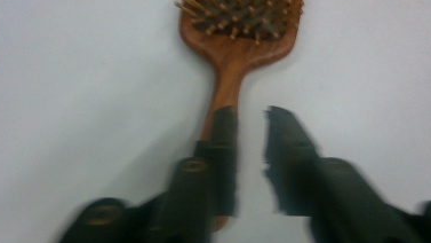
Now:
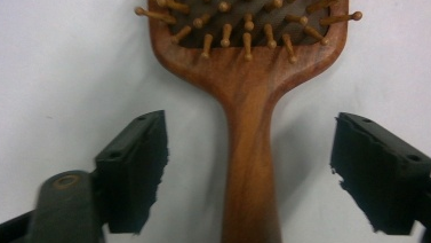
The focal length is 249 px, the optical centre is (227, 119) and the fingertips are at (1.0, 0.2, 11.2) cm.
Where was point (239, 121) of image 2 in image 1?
[222, 78]
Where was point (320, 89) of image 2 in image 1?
[279, 76]
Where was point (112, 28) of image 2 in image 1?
[156, 16]
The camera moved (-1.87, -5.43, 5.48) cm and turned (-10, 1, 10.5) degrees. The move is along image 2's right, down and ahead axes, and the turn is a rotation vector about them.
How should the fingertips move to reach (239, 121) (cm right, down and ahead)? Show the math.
Match in image 1: (222, 78)
Lens distortion: small
With the camera's turn undone = (222, 78) rotated by (10, -1, -10.5) degrees = (206, 34)
Parallax in y = 34 − 121 = -87 px
Pixels from centre = 34 − 119 = -85 px
Depth = (focal length × move down − pixels from centre × move ahead) ÷ parallax = (249 × (-5.43) − (-85) × 5.48) ÷ (-87) = (-1352.07 − (-465.8)) ÷ (-87) = -886.27 ÷ (-87) = 10.2 cm
Right of the camera = (x − centre x) × depth ÷ focal length = (239 − 227) × 10.2 ÷ 249 = 0.5 cm
Down from the camera = (y − centre y) × depth ÷ focal length = (121 − 119) × 10.2 ÷ 249 = 0.1 cm
Offset = (right, down, depth) − fingertips = (0.5, 0.1, 10.2) − (1.0, 0.2, 11.2) = (-0.5, -0.1, -1.0) cm
Between the fingers? yes
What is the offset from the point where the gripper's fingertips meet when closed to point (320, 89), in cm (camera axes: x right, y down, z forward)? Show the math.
Match in image 1: (279, 76)
Lens distortion: small
With the camera's turn undone = (279, 76) rotated by (10, -1, -10.5) degrees = (264, 21)
Parallax in y = 21 − 89 = -68 px
Pixels from centre = 21 − 119 = -98 px
Depth = (focal length × move down − pixels from centre × move ahead) ÷ parallax = (249 × (-5.43) − (-98) × 5.48) ÷ (-68) = (-1352.07 − (-537.04)) ÷ (-68) = -815.03 ÷ (-68) = 12.0 cm
Right of the camera = (x − centre x) × depth ÷ focal length = (320 − 227) × 12.0 ÷ 249 = 4.5 cm
Down from the camera = (y − centre y) × depth ÷ focal length = (89 − 119) × 12.0 ÷ 249 = -1.4 cm
Offset = (right, down, depth) − fingertips = (4.5, -1.4, 12.0) − (1.0, 0.2, 11.2) = (3.5, -1.6, 0.8) cm
Between the fingers? maybe
